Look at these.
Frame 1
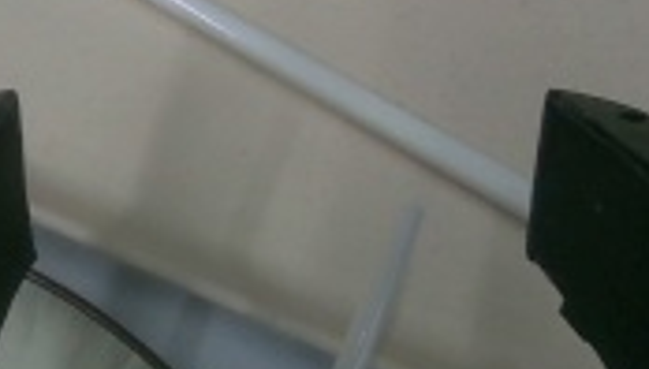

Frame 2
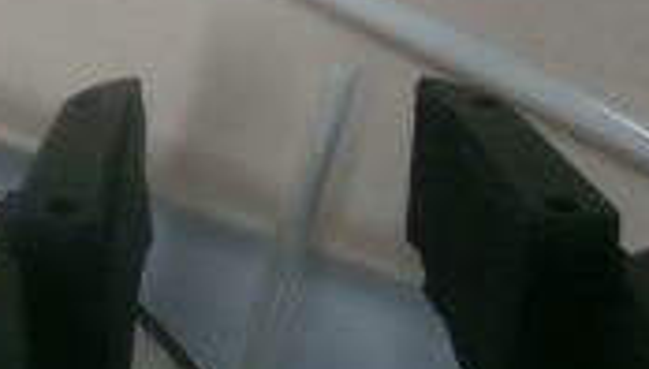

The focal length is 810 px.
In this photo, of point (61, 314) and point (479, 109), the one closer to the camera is point (61, 314).
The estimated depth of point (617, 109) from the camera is 15 cm.
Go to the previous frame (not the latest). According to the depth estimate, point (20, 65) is 15 cm from the camera.
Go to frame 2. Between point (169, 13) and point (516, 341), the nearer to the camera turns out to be point (516, 341).
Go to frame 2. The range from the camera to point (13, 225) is 7 cm.
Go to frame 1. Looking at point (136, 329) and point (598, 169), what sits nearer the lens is point (598, 169).
